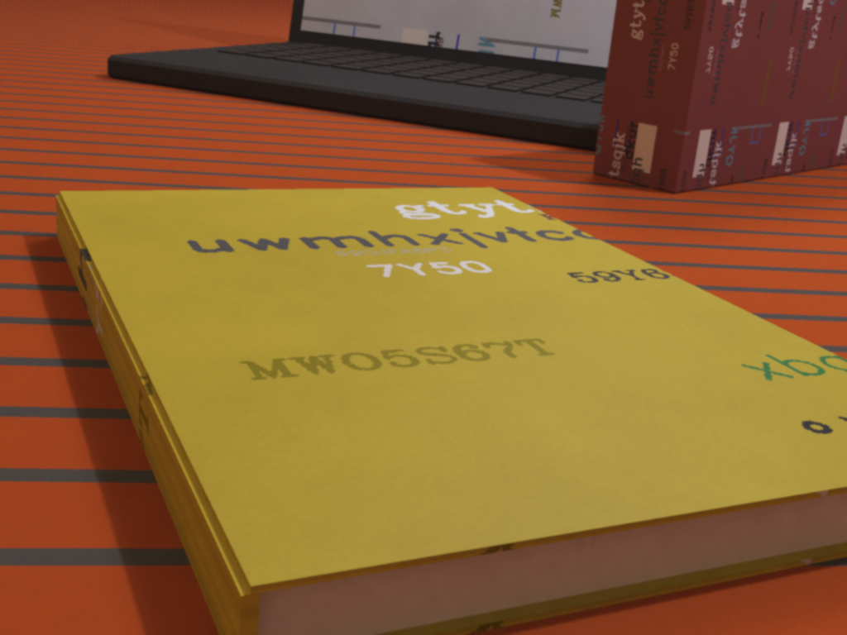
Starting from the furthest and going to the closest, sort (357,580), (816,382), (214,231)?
(214,231) > (816,382) > (357,580)

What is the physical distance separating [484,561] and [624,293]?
110 millimetres

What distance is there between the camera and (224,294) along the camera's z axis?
0.657ft

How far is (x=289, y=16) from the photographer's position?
1165 mm

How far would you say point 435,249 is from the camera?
0.803 ft

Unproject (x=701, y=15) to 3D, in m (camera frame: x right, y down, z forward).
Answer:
(0.099, -0.107, 0.372)

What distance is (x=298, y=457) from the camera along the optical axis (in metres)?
0.14

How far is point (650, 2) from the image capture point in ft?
1.27

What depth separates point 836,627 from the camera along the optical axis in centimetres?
13.4

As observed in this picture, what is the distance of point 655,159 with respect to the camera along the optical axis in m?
0.40

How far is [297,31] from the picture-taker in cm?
73.0

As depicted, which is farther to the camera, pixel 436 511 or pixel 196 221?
pixel 196 221

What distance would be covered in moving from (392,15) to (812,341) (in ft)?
1.70

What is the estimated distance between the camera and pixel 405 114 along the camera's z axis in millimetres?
499

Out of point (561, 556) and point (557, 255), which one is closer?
point (561, 556)

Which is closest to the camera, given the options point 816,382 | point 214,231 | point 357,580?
point 357,580

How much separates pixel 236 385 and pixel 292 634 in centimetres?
5.1

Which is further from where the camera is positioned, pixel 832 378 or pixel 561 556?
pixel 832 378

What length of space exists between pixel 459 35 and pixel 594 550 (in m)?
0.59

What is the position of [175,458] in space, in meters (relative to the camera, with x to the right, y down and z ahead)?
(-0.033, 0.019, 0.139)

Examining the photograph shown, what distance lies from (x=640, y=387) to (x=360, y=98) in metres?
0.36

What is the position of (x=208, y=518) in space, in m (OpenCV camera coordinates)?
(-0.026, 0.024, 0.125)

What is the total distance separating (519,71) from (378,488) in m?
0.56
